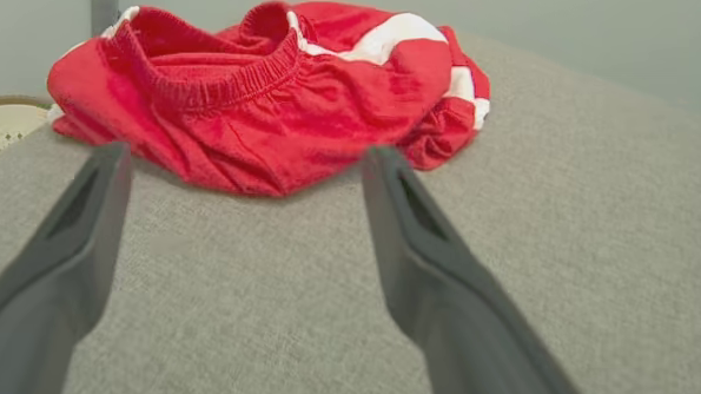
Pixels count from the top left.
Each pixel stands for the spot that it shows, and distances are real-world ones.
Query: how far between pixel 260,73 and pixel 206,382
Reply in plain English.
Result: The actual distance between pixel 260,73 and pixel 206,382 is close to 0.160 meters.
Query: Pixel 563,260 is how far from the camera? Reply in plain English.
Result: From the look of it, pixel 563,260 is 0.303 meters from the camera.
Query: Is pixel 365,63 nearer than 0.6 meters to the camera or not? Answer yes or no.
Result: Yes.
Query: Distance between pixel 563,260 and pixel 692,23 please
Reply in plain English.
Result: Pixel 563,260 and pixel 692,23 sit about 0.585 meters from each other.
